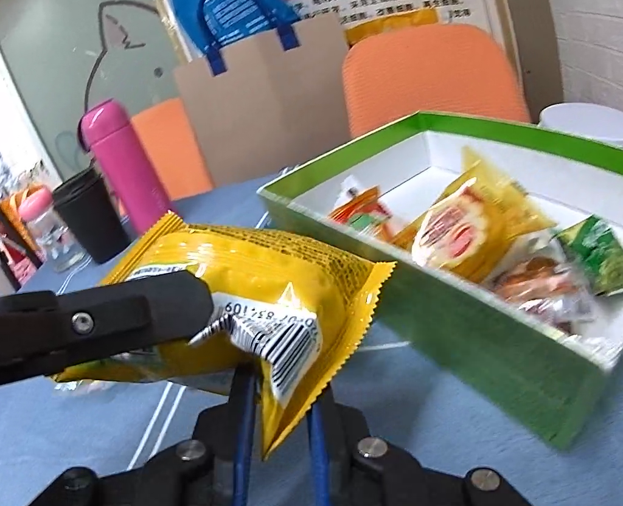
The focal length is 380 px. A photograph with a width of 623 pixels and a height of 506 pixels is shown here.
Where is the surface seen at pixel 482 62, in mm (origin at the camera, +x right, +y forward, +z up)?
(339, 608, 374)

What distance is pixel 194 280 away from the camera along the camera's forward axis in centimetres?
10.3

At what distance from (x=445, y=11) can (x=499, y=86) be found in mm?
388

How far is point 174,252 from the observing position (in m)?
0.12

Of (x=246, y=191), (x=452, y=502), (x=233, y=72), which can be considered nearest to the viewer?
(x=452, y=502)

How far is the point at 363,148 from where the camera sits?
0.35 metres

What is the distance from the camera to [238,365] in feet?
0.35

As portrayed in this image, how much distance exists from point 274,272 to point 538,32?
44.17 inches

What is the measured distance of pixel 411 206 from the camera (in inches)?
13.88

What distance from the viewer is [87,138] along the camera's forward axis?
401 millimetres

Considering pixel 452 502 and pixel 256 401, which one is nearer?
pixel 452 502

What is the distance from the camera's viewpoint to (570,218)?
0.867ft

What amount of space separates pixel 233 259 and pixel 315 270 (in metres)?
0.03

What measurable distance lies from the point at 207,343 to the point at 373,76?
2.267 feet

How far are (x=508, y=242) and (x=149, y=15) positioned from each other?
125.3 cm

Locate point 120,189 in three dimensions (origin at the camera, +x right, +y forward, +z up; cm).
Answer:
(-24.5, 43.5, 8.7)

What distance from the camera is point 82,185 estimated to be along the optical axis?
0.42m

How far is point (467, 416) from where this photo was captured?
0.550 feet

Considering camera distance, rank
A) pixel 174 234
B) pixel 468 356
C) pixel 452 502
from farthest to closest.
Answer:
pixel 468 356
pixel 174 234
pixel 452 502

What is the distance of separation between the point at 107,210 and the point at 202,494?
482 mm

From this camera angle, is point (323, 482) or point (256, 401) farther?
point (256, 401)

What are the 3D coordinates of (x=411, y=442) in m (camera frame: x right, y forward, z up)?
(0.052, 0.165, -0.093)

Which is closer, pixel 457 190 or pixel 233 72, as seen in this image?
pixel 457 190
